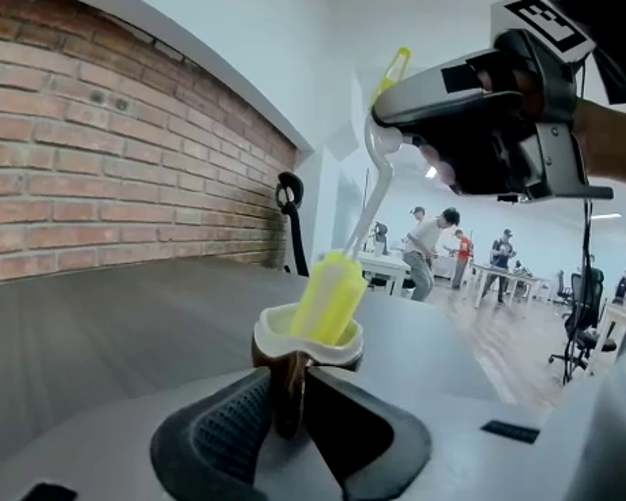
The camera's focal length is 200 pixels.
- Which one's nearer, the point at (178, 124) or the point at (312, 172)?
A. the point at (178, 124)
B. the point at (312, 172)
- A. the point at (178, 124)
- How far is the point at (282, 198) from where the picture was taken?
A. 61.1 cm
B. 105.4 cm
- B. 105.4 cm
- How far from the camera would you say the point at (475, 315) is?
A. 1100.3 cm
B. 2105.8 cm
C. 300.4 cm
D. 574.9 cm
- C. 300.4 cm
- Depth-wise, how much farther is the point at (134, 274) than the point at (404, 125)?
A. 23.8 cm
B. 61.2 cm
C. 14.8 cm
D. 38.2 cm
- A. 23.8 cm
